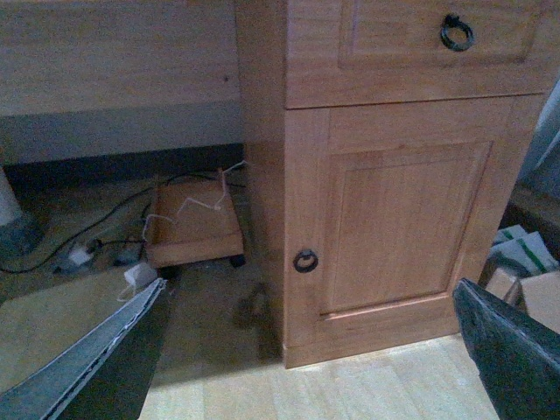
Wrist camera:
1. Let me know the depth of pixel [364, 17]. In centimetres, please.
Somewhere near 39.2cm.
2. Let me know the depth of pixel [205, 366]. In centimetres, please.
Somewhere near 71.1cm.
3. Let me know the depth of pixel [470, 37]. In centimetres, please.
Somewhere near 42.6cm.
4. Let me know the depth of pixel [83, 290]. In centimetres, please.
Somewhere near 88.6cm.
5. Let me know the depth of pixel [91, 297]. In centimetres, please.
Somewhere near 86.6cm.
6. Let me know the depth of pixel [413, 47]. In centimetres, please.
Somewhere near 42.2cm.
